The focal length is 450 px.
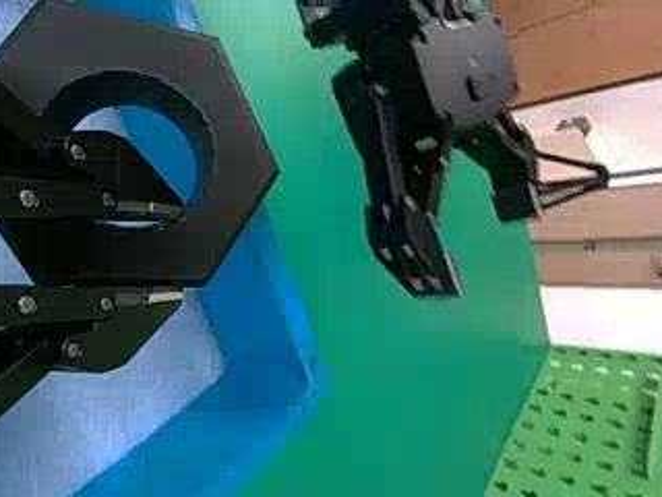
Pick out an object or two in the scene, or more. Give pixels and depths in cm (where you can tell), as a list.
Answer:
- nut [232, 156]
- blue bin [274, 301]: 32.0 cm

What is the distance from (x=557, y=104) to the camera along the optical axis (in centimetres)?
174.1

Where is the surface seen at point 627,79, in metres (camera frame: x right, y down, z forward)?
(1.022, -0.582, 1.461)

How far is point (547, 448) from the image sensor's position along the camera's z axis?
785 millimetres

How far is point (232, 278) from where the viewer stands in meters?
0.339

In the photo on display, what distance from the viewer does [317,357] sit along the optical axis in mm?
342

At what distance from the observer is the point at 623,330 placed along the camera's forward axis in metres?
1.159

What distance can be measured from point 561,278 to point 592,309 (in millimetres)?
244

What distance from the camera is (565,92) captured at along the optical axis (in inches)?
62.65

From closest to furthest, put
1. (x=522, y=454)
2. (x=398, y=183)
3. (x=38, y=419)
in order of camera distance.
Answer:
(x=398, y=183) < (x=38, y=419) < (x=522, y=454)

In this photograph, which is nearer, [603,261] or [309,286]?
[309,286]

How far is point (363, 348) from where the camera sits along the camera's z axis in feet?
1.767

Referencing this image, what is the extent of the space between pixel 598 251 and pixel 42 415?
175.1cm

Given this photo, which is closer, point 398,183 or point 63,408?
point 398,183

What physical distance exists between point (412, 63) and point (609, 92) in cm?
184.0

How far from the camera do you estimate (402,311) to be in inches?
23.69

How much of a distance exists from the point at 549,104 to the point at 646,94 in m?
0.335

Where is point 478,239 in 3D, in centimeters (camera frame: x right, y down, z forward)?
(26.8, -1.7, 79.1)
